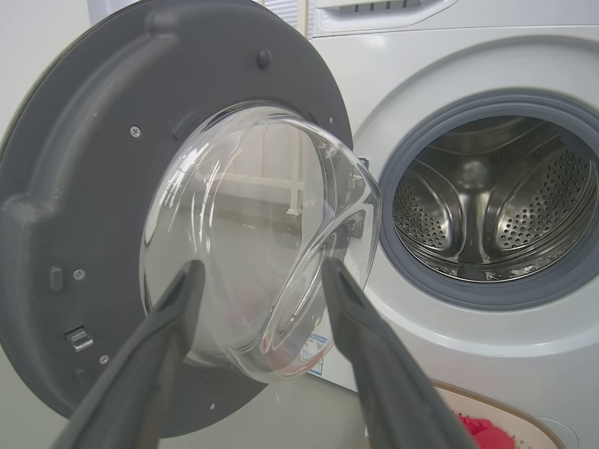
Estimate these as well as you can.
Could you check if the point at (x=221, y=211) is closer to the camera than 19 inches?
Yep
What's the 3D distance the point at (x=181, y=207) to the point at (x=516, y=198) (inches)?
31.1 inches
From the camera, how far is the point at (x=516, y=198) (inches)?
29.6 inches
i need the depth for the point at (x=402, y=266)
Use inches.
22.3 inches
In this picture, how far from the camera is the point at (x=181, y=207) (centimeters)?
22.2 centimeters
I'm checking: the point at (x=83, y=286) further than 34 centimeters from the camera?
Nope
